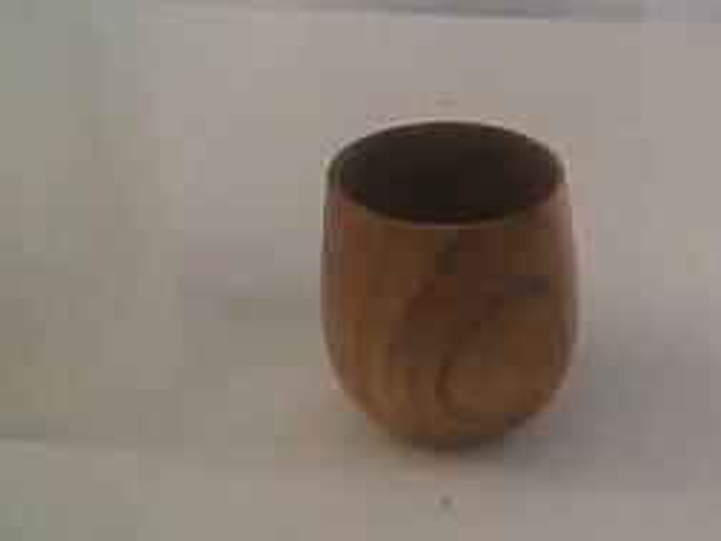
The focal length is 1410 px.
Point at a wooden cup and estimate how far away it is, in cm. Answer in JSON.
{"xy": [450, 233], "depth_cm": 37.5}
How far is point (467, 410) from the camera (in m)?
0.409
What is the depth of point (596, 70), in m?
0.684
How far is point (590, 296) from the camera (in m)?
0.507
